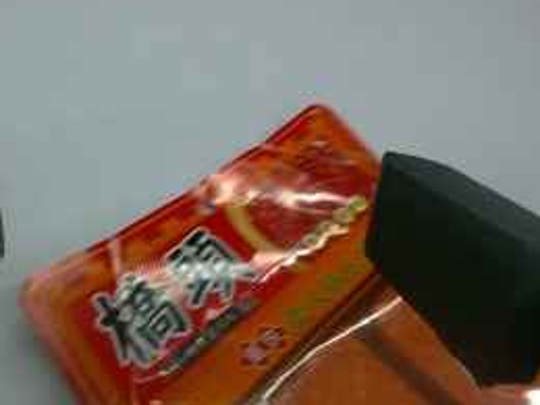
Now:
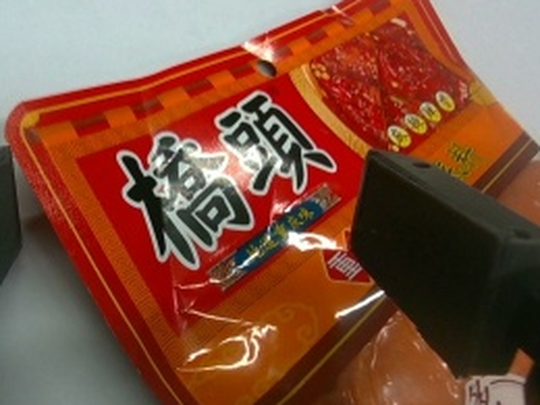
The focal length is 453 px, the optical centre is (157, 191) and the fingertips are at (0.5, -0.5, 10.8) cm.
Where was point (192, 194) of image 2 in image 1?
[146, 315]
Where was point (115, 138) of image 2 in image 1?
[91, 285]
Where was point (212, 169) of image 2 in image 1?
[160, 294]
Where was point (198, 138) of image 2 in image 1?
[151, 273]
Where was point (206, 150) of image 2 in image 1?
[156, 281]
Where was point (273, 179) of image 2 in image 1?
[206, 294]
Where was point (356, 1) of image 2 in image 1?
[281, 134]
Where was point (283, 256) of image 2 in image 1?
[211, 351]
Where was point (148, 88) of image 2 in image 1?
[115, 243]
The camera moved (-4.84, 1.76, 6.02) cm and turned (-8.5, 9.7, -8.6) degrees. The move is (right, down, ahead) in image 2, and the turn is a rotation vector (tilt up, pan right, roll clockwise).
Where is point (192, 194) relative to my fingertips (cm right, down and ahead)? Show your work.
In image 1: (146, 315)
Lens distortion: small
Without the rotation = (146, 315) rotated by (8.5, -9.7, 8.6) degrees = (56, 238)
Shift in x = 56 - 192 = -136 px
Pixels from centre = 56 - 157 = -101 px
Depth = (focal length × move right - pixels from centre × move ahead) / shift = (453 × (-4.84) - (-101) × 6.02) / (-136) = (-2192.52 - (-608.02)) / (-136) = -1584.5 / (-136) = 11.7 cm
Right of the camera = (x - centre x) × depth / focal length = (192 - 157) × 11.7 / 453 = 0.9 cm
Down from the camera = (y - centre y) × depth / focal length = (194 - 191) × 11.7 / 453 = 0.1 cm
Offset = (right, down, depth) - fingertips = (0.9, 0.1, 11.7) - (0.5, -0.5, 10.8) = (0.4, 0.6, 0.9) cm
Is that point where the fingertips would close? maybe
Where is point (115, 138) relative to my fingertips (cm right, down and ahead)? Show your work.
In image 1: (91, 285)
Lens distortion: small
Without the rotation = (91, 285) rotated by (8.5, -9.7, 8.6) degrees = (3, 202)
Shift in x = 3 - 115 = -112 px
Pixels from centre = 3 - 157 = -154 px
Depth = (focal length × move right - pixels from centre × move ahead) / shift = (453 × (-4.84) - (-154) × 6.02) / (-112) = (-2192.52 - (-927.08)) / (-112) = -1265.44 / (-112) = 11.3 cm
Right of the camera = (x - centre x) × depth / focal length = (115 - 157) × 11.3 / 453 = -1.0 cm
Down from the camera = (y - centre y) × depth / focal length = (138 - 191) × 11.3 / 453 = -1.3 cm
Offset = (right, down, depth) - fingertips = (-1.0, -1.3, 11.3) - (0.5, -0.5, 10.8) = (-1.5, -0.8, 0.5) cm
Is that point where the fingertips would close? maybe
